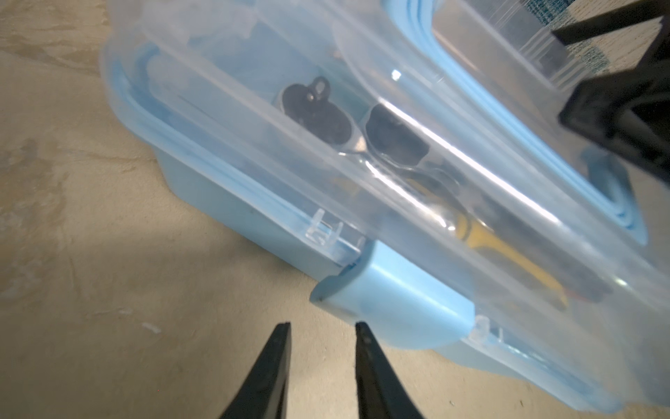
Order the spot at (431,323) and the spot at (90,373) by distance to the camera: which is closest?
spot at (431,323)

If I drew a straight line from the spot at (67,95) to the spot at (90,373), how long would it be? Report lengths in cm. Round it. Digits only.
14

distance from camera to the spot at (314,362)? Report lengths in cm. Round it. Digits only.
14

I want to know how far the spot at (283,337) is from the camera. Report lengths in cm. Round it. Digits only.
8

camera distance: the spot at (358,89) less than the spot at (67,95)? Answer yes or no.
yes

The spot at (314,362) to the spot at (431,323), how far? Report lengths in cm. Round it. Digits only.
9

